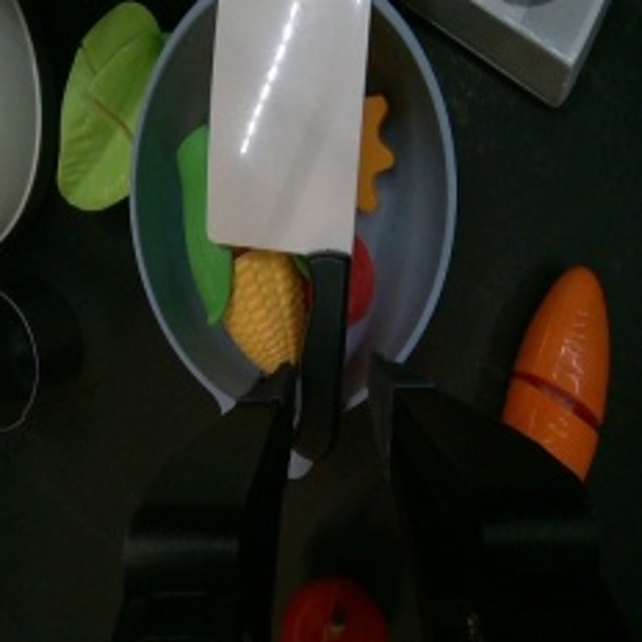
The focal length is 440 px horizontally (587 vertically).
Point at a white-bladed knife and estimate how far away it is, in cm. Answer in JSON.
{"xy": [291, 101], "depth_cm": 13.5}
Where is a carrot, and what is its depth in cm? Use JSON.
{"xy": [563, 366], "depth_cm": 15.8}
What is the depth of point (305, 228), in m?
0.140
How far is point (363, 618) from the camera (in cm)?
19.7
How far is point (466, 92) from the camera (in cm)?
17.7
